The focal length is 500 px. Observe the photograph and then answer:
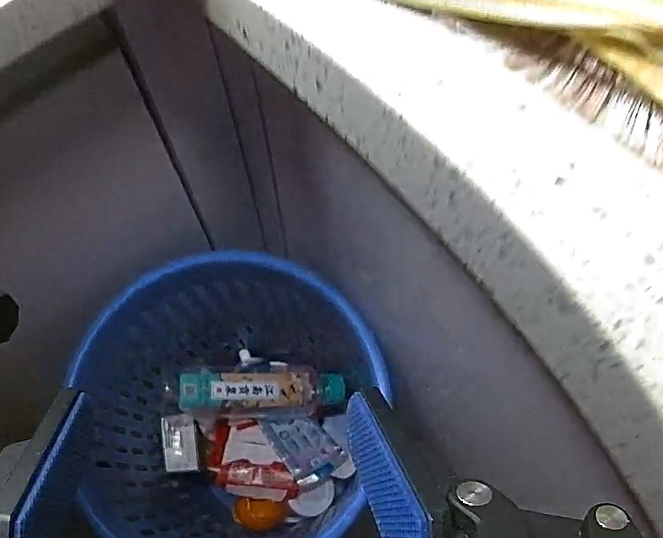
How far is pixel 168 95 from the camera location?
0.280m

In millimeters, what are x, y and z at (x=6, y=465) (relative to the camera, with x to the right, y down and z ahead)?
(-58, 37, 72)

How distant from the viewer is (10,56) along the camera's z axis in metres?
0.170

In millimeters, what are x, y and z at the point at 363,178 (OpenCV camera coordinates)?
(15, -39, 215)

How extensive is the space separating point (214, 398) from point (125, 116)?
0.888ft

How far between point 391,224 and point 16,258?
9.87 inches

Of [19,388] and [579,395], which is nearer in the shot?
[579,395]

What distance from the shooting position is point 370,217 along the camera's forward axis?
233mm

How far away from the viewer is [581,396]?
109 mm

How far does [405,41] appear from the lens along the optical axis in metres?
0.126

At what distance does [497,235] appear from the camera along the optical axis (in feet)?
0.362

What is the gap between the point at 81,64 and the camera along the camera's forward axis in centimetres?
22.1

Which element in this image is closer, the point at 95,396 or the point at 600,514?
the point at 600,514

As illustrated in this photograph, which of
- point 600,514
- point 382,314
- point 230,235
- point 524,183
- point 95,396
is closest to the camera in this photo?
point 600,514

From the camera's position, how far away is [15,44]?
0.168 m

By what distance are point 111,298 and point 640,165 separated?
40.0 cm

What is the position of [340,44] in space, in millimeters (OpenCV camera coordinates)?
(5, -61, 127)

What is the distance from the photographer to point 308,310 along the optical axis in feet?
1.327

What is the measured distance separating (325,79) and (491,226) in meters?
0.062

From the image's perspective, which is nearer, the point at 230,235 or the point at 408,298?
the point at 408,298

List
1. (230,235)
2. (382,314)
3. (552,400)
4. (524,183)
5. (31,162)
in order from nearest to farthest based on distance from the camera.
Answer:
(524,183), (552,400), (31,162), (382,314), (230,235)

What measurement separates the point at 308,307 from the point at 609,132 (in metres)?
0.302

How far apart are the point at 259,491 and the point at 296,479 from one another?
40 mm
